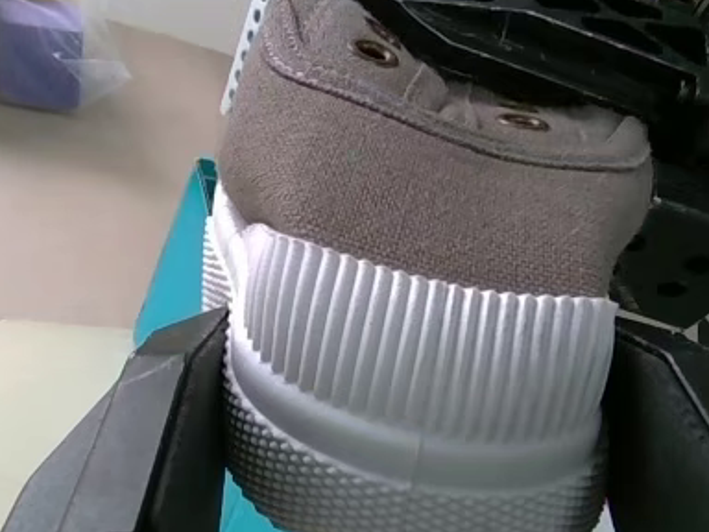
[request] distance from camera to the white ribbed rubber sole at pixel x=421, y=390? Give it in cm. Digits only.
[reply] 7.4
[request] The spot at x=359, y=106 is how far from the camera? Give it in cm. Digits only.
[reply] 9.1
[request] What is the depth value of the spot at x=115, y=462? Give it in cm. Digits only.
[reply] 6.6
[request] Depth reading at the spot at x=244, y=409? Give it in cm. Digits only.
[reply] 8.0
[request] Tell me which of the spot at x=444, y=48 and the spot at x=530, y=218 is more distant from the lens.
[reply] spot at x=444, y=48
[request] how far away is the spot at x=375, y=329 from the camera in this shot
Give it in cm. Digits only.
[reply] 7.4
[request] How far off is the spot at x=300, y=353 from whoever took this picture? Give it in cm. Digits only.
[reply] 7.6
